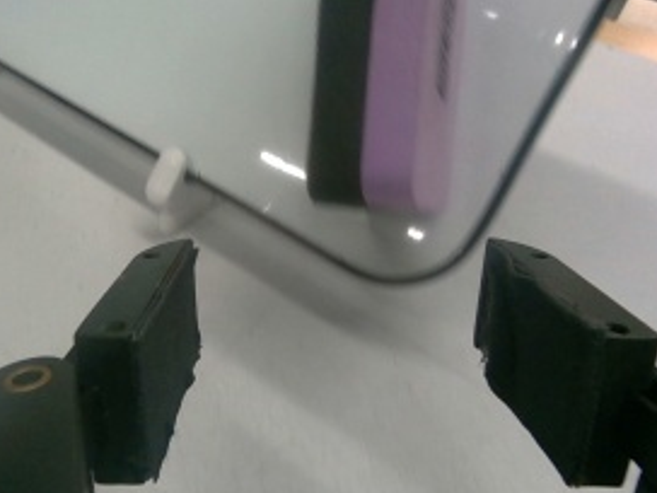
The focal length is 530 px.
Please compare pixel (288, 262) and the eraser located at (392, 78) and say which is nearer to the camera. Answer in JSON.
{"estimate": "eraser located at (392, 78)"}
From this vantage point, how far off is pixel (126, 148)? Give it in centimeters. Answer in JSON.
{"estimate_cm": 24.8}
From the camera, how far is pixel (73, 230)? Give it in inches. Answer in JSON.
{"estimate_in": 8.3}
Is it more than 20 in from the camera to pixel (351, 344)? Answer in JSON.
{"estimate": false}
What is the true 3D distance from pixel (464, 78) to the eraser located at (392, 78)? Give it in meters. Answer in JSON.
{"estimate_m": 0.033}
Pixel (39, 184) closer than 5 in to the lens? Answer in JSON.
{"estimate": false}
